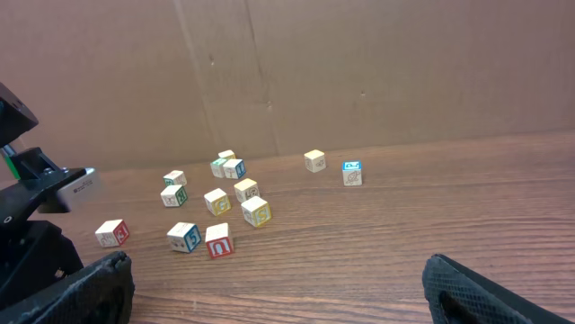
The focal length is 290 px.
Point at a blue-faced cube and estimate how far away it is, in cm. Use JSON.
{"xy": [352, 166], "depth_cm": 48.2}
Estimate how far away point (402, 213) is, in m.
0.399
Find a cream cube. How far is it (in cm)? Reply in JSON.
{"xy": [256, 211], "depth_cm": 42.3}
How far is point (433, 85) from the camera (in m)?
0.539
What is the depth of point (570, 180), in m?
0.399
